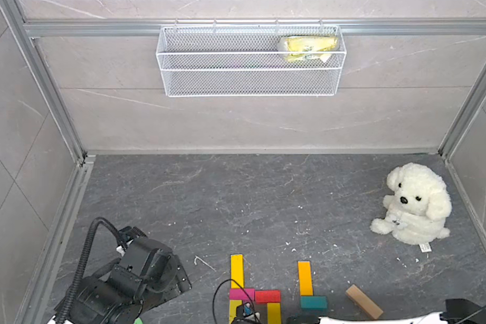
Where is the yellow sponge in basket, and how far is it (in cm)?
(295, 47), 87.2 cm
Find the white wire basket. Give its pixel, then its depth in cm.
(277, 60), 91.3 cm
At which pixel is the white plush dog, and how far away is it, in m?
(417, 209), 0.910 m
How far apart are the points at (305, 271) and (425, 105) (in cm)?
61.8
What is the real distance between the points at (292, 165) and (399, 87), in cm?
37.9
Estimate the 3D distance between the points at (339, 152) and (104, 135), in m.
0.76
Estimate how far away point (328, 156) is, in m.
1.23
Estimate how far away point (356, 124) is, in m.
1.19
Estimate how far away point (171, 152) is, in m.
1.26
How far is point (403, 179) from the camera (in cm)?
91.7
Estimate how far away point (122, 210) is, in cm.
109.3
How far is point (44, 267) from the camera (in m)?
1.04
